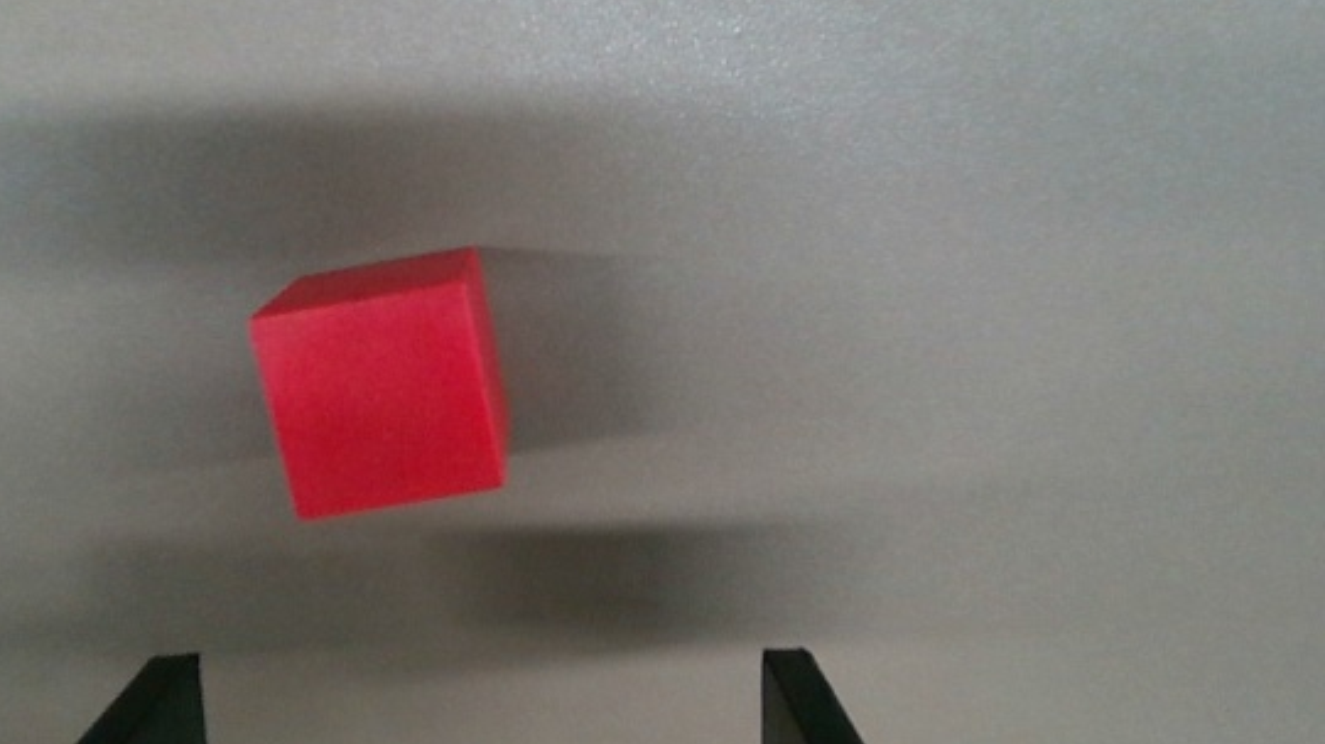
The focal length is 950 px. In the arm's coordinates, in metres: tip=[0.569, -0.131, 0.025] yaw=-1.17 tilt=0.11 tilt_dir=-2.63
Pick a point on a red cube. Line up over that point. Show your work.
Red cube: pixel (374, 354)
Spot straight below the gripper: (489, 586)
Offset right in the image ≈ -0.016 m
Offset up in the image ≈ 0.057 m
Image right, in the arm's axes = (cos(yaw), sin(yaw)) = (cos(-1.17), sin(-1.17)) = (0.390, -0.921)
Image up, in the arm's axes = (-sin(yaw), cos(yaw)) = (0.921, 0.390)
Move = offset right × image right + offset up × image up = -0.016 × (0.390, -0.921) + 0.057 × (0.921, 0.390) = (0.046, 0.037) m
Goal = tip + move = (0.569, -0.131) + (0.046, 0.037) = (0.615, -0.094) m
Length of the move = √(0.046² + 0.037²) = 0.059 m
Lined up before the move (within 0.02 m)? 0.059 ≥ 0.02, so no
